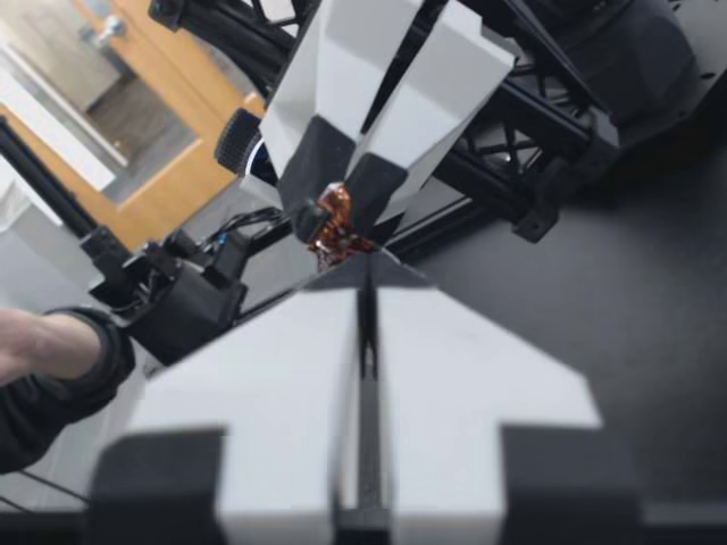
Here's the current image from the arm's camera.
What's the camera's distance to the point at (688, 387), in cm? 38.4 cm
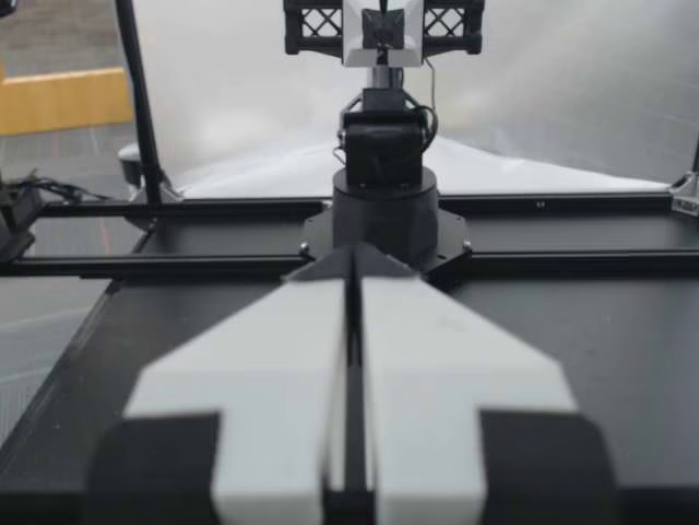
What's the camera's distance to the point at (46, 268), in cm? 85.2 cm
